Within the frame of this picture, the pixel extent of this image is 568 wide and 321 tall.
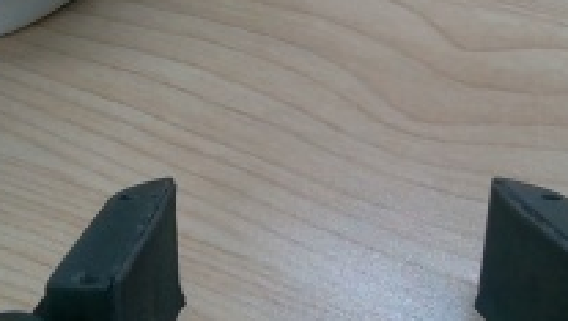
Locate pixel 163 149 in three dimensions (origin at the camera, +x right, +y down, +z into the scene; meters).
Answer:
(-0.031, -0.003, 0.155)

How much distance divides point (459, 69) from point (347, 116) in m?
0.03

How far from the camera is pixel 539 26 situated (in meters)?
0.15

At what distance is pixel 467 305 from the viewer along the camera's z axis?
120 millimetres

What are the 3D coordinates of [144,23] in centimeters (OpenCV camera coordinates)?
(-4.2, -4.1, 18.3)

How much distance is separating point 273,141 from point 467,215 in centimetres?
5.0

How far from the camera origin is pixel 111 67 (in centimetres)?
17.6

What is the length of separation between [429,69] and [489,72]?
0.048 ft

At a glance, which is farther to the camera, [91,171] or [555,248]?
[91,171]

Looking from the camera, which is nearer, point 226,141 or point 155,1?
point 226,141

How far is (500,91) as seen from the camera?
14.6 centimetres

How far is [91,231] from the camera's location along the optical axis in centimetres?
8.1

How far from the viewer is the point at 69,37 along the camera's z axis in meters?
0.19

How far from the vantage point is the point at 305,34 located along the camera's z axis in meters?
0.17

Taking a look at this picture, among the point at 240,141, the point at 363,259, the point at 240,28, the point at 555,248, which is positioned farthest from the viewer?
the point at 240,28

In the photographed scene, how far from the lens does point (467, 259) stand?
0.12 meters

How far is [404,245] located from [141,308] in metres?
0.07

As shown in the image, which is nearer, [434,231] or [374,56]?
[434,231]

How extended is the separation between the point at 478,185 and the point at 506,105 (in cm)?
2.3

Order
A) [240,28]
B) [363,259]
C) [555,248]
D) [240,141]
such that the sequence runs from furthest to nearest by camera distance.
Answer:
[240,28]
[240,141]
[363,259]
[555,248]

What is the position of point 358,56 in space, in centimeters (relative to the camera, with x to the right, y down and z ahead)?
(2.0, -2.7, 16.0)

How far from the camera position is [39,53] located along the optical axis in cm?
18.4

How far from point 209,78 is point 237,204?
4.1cm
